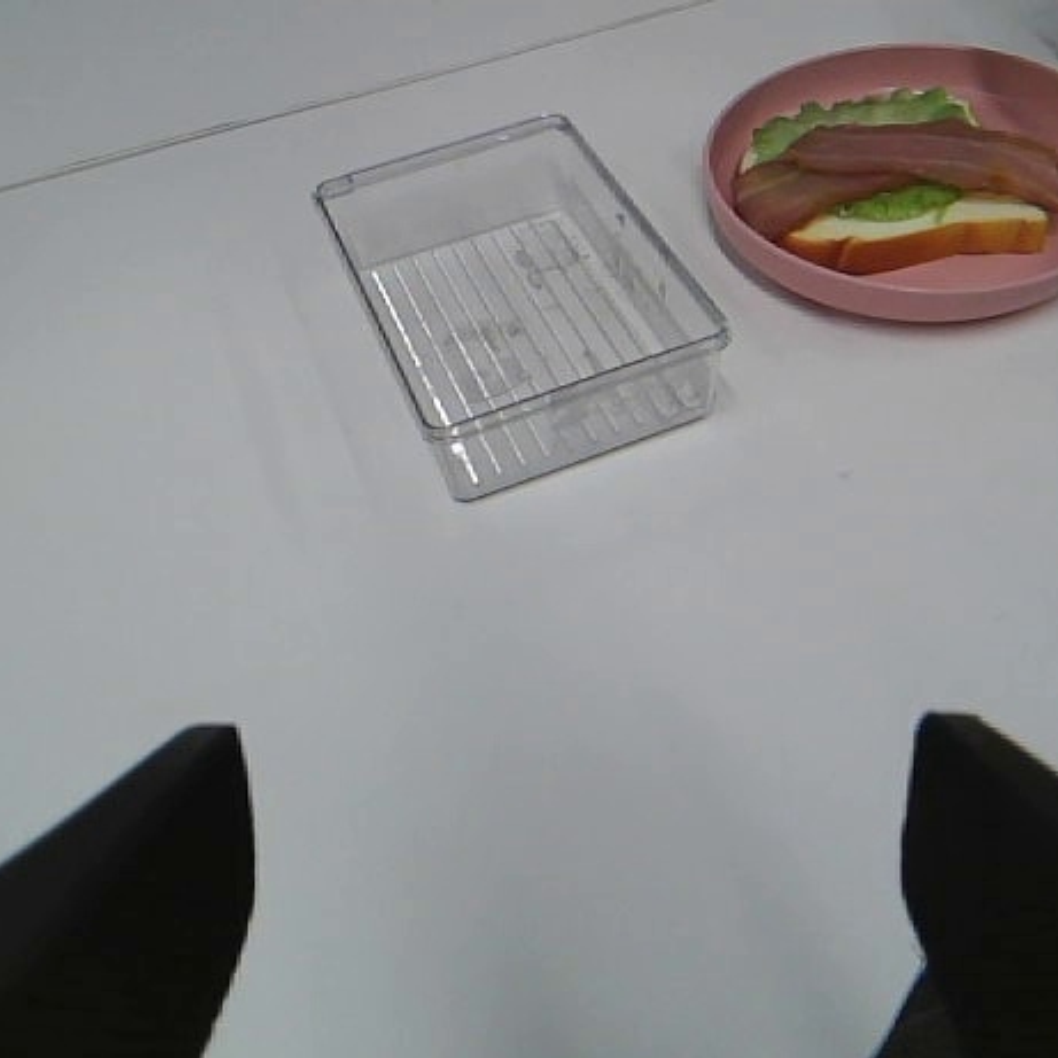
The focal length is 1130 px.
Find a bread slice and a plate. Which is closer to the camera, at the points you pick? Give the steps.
Bread slice: at (978, 223), depth ≈ 53.7 cm
Plate: at (1015, 92), depth ≈ 60.5 cm
Comparison: 53.7 < 60.5
Answer: bread slice
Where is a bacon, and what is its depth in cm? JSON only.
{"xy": [948, 150], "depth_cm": 55.3}
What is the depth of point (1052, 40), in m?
0.676
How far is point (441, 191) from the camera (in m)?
0.573
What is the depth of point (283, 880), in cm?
37.4
